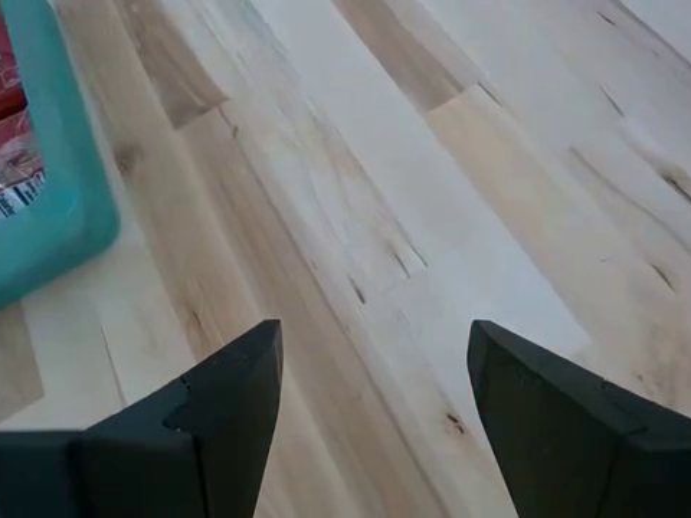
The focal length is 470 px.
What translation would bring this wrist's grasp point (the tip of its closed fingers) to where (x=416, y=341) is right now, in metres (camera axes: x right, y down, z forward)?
(0.027, 0.021, 0.125)

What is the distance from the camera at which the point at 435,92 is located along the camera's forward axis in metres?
0.282

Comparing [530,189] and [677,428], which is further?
[530,189]

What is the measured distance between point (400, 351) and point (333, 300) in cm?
4.5

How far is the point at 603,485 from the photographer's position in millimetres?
62

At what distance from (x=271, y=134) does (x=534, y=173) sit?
0.158 meters

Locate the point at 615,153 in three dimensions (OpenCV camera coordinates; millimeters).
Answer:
(141, -55, 247)

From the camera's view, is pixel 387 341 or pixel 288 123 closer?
pixel 387 341

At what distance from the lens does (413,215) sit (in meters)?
0.258

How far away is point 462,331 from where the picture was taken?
0.759 feet

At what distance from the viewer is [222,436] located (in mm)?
66

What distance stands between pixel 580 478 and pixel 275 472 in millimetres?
186

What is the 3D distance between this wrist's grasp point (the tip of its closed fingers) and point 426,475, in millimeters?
132

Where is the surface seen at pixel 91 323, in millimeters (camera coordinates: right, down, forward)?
(-151, 38, 274)

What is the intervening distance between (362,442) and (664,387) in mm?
137

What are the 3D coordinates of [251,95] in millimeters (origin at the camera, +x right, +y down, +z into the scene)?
(-63, -109, 312)

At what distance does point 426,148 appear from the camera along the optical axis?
27.0 cm

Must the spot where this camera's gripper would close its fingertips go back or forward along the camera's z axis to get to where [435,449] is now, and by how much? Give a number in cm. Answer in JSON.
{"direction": "forward", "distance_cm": 10.6}

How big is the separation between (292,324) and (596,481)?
19.7 centimetres

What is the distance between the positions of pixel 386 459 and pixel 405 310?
72 millimetres

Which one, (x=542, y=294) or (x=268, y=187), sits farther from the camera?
(x=268, y=187)

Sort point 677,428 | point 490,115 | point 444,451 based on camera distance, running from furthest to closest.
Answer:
point 490,115 > point 444,451 > point 677,428

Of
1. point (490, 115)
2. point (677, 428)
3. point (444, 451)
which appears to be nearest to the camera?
point (677, 428)

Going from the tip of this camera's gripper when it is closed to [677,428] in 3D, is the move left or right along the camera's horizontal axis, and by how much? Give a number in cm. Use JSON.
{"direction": "right", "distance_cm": 3.5}

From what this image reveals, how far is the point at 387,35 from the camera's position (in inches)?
12.03

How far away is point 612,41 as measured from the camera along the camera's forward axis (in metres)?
0.270

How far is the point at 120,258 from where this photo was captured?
0.287 meters
